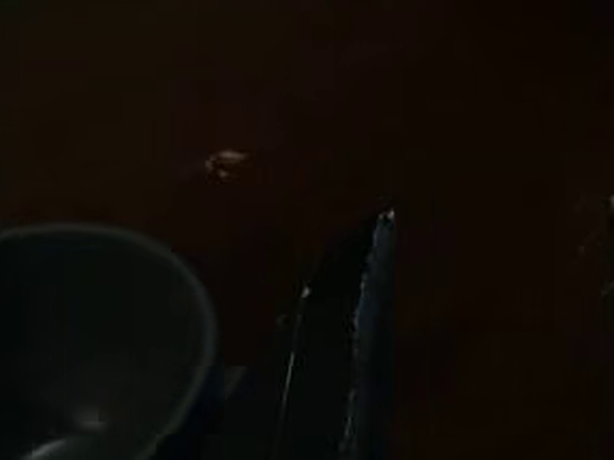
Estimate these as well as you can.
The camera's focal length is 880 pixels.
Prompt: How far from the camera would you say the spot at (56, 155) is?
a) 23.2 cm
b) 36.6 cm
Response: b) 36.6 cm

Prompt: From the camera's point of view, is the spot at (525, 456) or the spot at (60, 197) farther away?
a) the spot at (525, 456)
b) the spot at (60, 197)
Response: b) the spot at (60, 197)

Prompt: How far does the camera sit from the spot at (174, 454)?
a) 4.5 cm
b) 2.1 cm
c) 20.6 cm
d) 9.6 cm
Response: c) 20.6 cm

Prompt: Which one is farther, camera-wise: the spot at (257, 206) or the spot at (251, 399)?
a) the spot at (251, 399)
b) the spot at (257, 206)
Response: b) the spot at (257, 206)

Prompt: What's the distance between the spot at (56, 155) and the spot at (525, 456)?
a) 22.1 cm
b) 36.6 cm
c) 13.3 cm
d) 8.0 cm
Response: a) 22.1 cm

